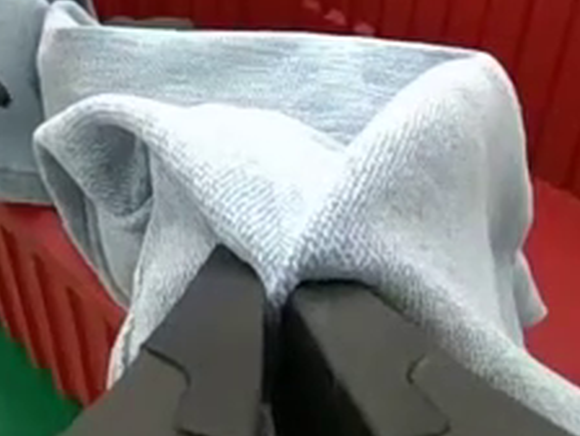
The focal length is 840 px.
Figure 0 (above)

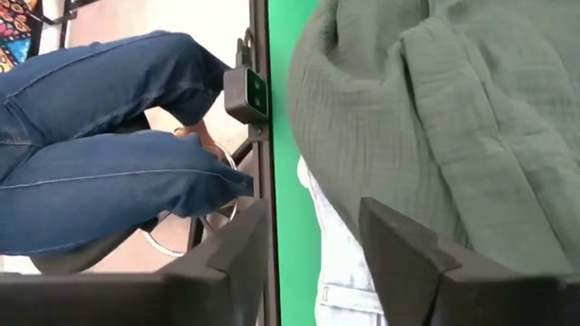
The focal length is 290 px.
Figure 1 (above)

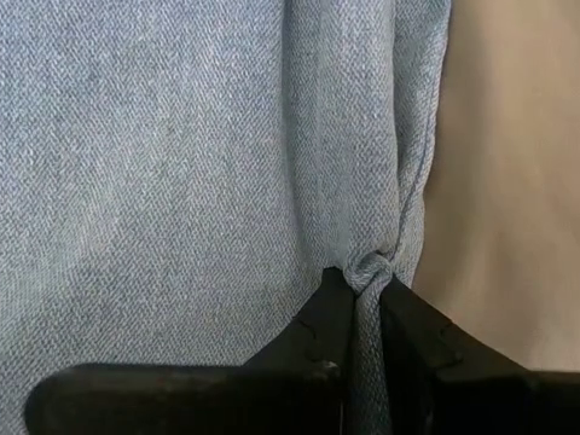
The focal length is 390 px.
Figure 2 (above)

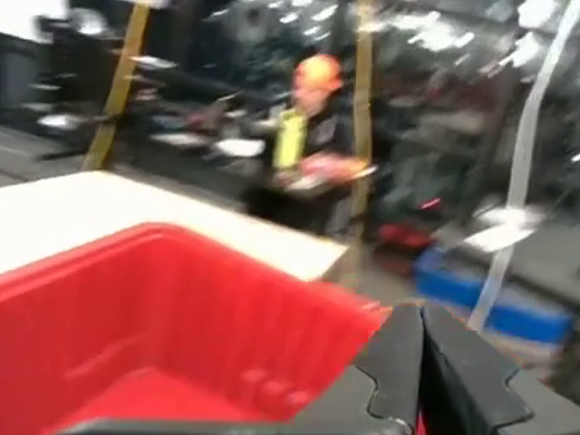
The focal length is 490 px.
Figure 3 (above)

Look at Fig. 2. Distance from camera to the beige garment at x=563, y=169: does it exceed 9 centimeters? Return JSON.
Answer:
{"answer": true}
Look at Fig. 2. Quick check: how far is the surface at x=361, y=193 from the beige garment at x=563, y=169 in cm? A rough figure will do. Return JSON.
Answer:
{"answer_cm": 8}
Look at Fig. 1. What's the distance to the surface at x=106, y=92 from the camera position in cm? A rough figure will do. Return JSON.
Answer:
{"answer_cm": 60}
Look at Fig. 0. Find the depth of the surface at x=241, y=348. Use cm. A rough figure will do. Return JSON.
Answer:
{"answer_cm": 8}
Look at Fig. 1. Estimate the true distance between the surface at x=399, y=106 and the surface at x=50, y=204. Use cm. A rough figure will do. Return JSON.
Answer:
{"answer_cm": 59}
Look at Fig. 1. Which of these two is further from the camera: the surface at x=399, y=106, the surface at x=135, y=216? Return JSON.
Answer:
{"answer": "surface at x=135, y=216"}
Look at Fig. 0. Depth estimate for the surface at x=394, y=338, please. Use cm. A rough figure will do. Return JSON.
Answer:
{"answer_cm": 8}
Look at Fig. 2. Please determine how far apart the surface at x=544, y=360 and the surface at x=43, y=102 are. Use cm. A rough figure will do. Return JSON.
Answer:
{"answer_cm": 17}
